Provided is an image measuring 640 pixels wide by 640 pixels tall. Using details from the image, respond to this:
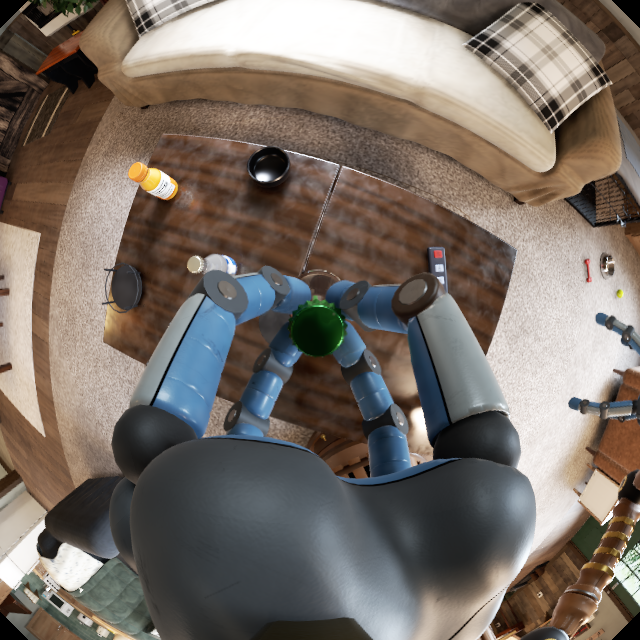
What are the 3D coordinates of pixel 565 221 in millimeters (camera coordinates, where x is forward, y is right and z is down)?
(963, 1434, -575)

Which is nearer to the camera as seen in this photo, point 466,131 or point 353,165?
point 466,131

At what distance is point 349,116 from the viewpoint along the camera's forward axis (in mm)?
799

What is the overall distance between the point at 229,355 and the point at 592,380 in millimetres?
2266

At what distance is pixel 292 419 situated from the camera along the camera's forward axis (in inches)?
24.00

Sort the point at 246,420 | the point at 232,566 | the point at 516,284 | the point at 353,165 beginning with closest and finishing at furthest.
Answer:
the point at 232,566
the point at 246,420
the point at 353,165
the point at 516,284

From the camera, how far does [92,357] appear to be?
42.02 inches

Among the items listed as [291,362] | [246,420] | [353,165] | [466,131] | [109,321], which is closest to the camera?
[246,420]

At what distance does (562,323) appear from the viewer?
1.04 m

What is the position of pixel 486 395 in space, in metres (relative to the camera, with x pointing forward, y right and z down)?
(0.052, 0.040, 0.018)

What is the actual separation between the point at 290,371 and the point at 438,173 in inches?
46.25

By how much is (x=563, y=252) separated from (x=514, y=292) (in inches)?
19.86

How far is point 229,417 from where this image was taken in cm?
14.5

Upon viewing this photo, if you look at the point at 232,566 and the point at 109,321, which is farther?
the point at 109,321

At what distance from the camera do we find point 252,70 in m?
0.61

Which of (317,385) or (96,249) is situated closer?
(317,385)

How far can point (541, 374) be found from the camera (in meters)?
1.08

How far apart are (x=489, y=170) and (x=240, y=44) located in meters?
1.05

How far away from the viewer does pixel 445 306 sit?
8.1cm

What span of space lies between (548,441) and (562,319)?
857 mm

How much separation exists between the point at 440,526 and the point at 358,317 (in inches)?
4.11

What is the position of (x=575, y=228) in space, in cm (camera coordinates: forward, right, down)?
(96.6, 154.9, -55.5)

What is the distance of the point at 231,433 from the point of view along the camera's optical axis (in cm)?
13.2
